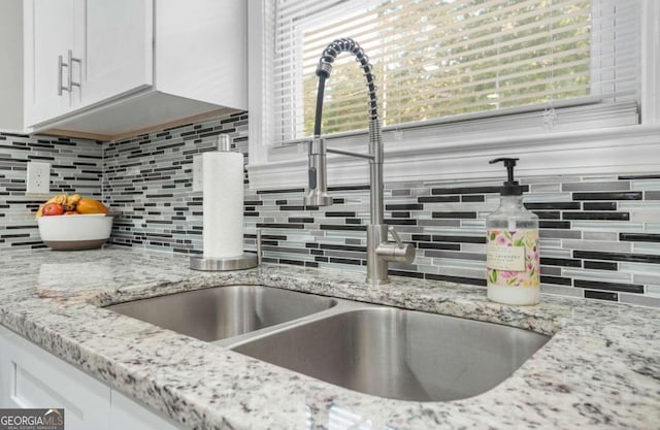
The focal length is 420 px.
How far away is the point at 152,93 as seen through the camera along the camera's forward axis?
121 centimetres

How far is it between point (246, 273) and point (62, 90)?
3.17 feet

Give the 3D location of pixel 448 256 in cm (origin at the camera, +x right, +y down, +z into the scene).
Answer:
(28, 10, 99)

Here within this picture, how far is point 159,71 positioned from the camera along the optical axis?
1.18 meters

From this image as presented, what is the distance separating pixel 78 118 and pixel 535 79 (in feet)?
5.02

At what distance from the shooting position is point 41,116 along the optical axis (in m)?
1.63

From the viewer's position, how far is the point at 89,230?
1.75m

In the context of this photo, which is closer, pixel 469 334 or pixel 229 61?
pixel 469 334

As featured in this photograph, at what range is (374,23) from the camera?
117cm

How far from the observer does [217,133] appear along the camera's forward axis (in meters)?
1.53

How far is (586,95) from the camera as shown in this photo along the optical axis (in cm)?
87

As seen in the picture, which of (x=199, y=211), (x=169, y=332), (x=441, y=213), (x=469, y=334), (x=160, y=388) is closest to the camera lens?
(x=160, y=388)

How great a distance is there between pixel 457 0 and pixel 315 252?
30.1 inches

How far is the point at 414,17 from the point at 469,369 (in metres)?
0.87

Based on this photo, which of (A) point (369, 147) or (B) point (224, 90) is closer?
(A) point (369, 147)

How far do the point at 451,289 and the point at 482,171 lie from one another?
0.27 m

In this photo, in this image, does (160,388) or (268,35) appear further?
(268,35)

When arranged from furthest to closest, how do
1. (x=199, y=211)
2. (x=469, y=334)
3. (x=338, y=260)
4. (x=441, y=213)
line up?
1. (x=199, y=211)
2. (x=338, y=260)
3. (x=441, y=213)
4. (x=469, y=334)

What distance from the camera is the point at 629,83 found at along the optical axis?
83 cm

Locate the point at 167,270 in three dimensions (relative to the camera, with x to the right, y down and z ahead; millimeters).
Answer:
(-479, 164, 1242)

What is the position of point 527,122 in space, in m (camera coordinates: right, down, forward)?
(0.43, -0.20, 0.92)

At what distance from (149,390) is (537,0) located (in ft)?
3.44

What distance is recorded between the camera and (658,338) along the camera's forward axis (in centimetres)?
59
